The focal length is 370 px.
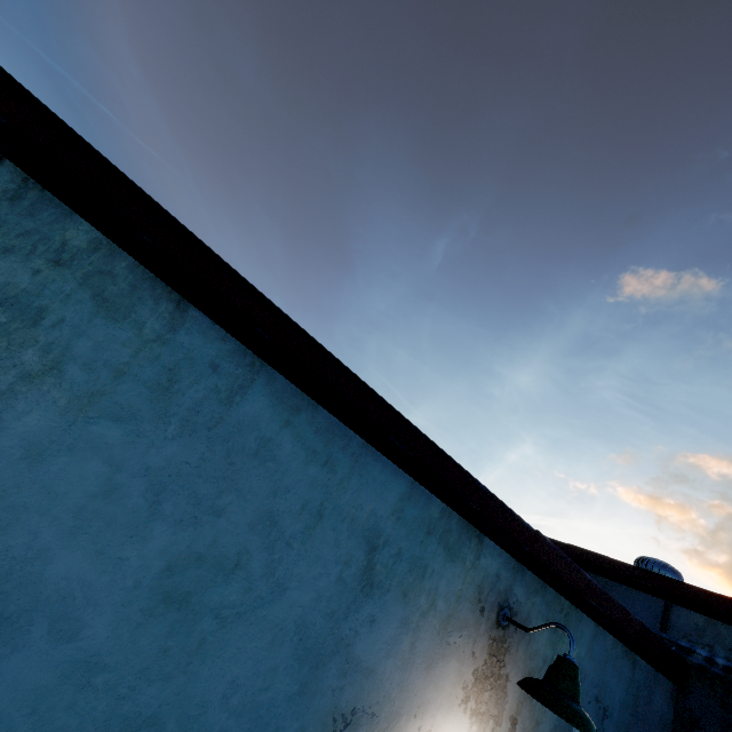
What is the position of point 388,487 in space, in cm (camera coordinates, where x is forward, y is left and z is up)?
(232, -14, -77)

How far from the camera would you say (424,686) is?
2318mm

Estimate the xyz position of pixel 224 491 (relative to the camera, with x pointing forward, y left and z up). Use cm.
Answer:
(183, 71, -63)

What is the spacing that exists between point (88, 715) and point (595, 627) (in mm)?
3759

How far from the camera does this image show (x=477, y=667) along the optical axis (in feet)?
8.36

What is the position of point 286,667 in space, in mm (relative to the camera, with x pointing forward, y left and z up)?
(1905, 414, -1569)

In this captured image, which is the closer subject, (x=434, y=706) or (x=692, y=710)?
(x=434, y=706)

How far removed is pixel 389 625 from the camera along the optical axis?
7.32ft

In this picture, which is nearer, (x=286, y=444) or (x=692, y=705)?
(x=286, y=444)

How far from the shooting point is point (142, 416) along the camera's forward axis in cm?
169

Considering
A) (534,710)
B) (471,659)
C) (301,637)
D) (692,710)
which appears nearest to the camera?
(301,637)

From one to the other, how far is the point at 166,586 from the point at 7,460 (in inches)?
33.1

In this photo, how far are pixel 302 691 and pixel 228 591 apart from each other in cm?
71

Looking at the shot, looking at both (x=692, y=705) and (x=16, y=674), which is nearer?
(x=16, y=674)

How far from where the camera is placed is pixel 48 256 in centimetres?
157

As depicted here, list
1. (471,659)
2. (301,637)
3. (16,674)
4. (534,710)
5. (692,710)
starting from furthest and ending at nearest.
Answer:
1. (692,710)
2. (534,710)
3. (471,659)
4. (301,637)
5. (16,674)

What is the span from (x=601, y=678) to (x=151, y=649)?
3.76 metres

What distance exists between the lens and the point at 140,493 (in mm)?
1656

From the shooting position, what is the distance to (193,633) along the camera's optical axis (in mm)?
1711

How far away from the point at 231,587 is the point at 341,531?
2.06 ft

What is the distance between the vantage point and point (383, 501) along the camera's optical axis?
7.52 feet

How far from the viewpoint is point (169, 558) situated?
1690 millimetres

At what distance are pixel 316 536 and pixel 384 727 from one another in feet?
4.06
